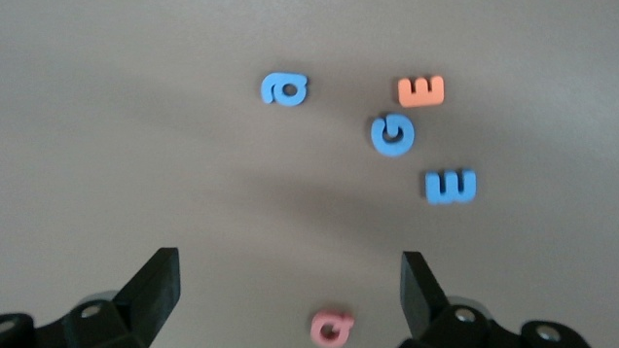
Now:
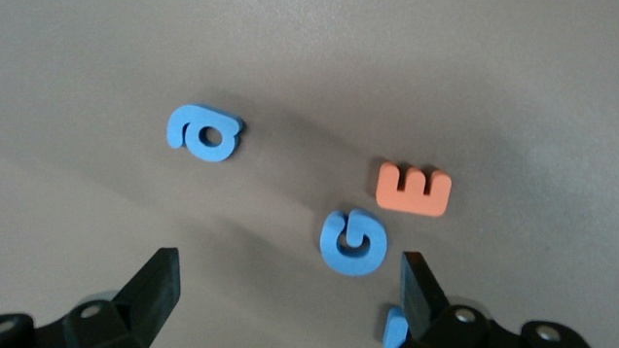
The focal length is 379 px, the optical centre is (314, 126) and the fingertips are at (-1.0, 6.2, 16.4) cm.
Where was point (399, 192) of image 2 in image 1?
[413, 95]
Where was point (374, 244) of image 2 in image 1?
[405, 131]
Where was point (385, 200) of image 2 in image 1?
[406, 102]
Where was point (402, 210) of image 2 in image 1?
[418, 105]
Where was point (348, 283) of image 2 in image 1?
[395, 161]
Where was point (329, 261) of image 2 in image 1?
[379, 149]
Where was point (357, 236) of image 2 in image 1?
[394, 129]
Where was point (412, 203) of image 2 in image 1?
[422, 99]
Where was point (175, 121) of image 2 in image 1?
[266, 85]
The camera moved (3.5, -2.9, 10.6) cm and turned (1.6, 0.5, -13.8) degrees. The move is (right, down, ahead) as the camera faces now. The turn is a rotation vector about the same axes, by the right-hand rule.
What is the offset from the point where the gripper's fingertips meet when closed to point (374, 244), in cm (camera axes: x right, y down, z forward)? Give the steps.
Match in image 1: (405, 131)
Lens distortion: small
Without the rotation = (405, 131) rotated by (-1.6, -0.5, 13.8) degrees = (397, 163)
Disparity in y = 163 - 244 = -81 px
Pixels from centre = 163 - 126 = 37 px
Depth = (focal length * move down - pixels from centre * move ahead) / disparity = (379 * (-2.9) - 37 * 10.6) / (-81) = (-1099.1 - 392.2) / (-81) = -1491.3 / (-81) = 18.4 cm
Right of the camera = (x - centre x) * depth / focal length = (374 - 314) * 18.4 / 379 = 2.9 cm
Down from the camera = (y - centre y) * depth / focal length = (244 - 126) * 18.4 / 379 = 5.7 cm
Offset = (right, down, depth) - fingertips = (2.9, 5.7, 18.4) - (-1.0, 6.2, 16.4) = (3.9, -0.5, 2.0) cm
Is that point where the fingertips would close? no
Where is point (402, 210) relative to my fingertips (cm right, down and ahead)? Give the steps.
Match in image 1: (418, 105)
Lens distortion: small
Without the rotation = (418, 105) rotated by (-1.6, -0.5, 13.8) degrees = (415, 140)
Disparity in y = 140 - 210 = -70 px
Pixels from centre = 140 - 126 = 14 px
Depth = (focal length * move down - pixels from centre * move ahead) / disparity = (379 * (-2.9) - 14 * 10.6) / (-70) = (-1099.1 - 148.4) / (-70) = -1247.5 / (-70) = 17.8 cm
Right of the camera = (x - centre x) * depth / focal length = (402 - 314) * 17.8 / 379 = 4.1 cm
Down from the camera = (y - centre y) * depth / focal length = (210 - 126) * 17.8 / 379 = 3.9 cm
Offset = (right, down, depth) - fingertips = (4.1, 3.9, 17.8) - (-1.0, 6.2, 16.4) = (5.1, -2.3, 1.4) cm
Is that point where the fingertips would close? no
